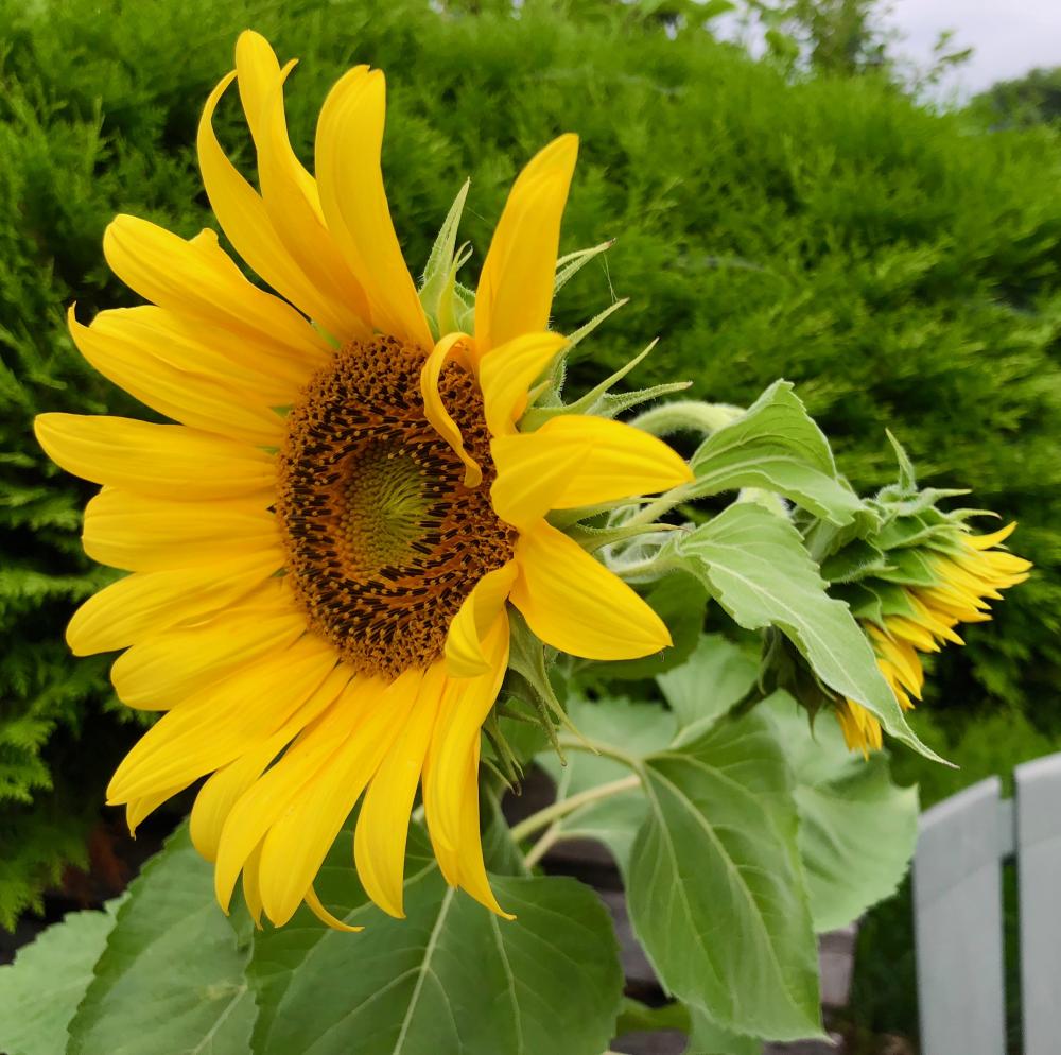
From the camera, how far is the green sepal seen at (x=446, y=273), in mm?
Answer: 377 mm.
Checking: how far is the green leaf seen at (x=726, y=882) from my camera right now, in mm?
Answer: 466 mm.
Is the yellow sunflower petal seen at (x=297, y=195) located more distant from the camera compared to the sunflower center disc seen at (x=384, y=506)? Answer yes or no.
Answer: No.
